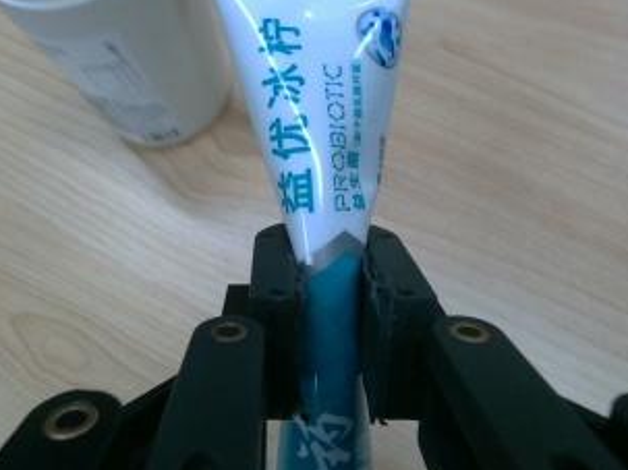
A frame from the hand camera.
pixel (365, 305) depth from viewpoint	8.6 centimetres
pixel (303, 299) z distance from camera	8.4 centimetres
farther from lens, pixel (579, 77) or pixel (378, 11)	Pixel (579, 77)
pixel (552, 25) vs pixel (141, 386) closest	Pixel (141, 386)
